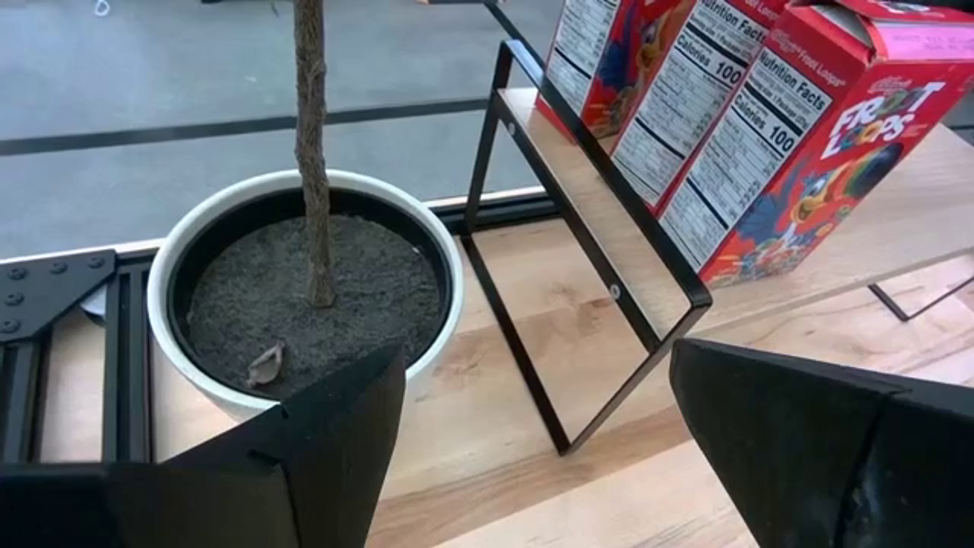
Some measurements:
what's the in-plane offset to the red cereal box at pixel (860, 75) from the tool tip's line
In inches, please. Round it.

4 right, 2 up

Robot, how far up or down in your own frame do you need to shift to line up with the white pot at pixel (241, 404)? In inches, please. Round it.

2 down

fingers to the placed box at pixel (697, 70) how far
In inches, please. Round it. Number only.

6

how far should the hand go to the side and up or down to be in front of the plant pot at pixel (262, 200)
In inches, please. Round it.

5 left, 0 up

what sideways move puts the gripper in line with the white pot at pixel (241, 404)? In inches, please. Round it.

4 left

Depth reading at the plant pot at pixel (262, 200)? In inches, please. Round it. Number only.

10

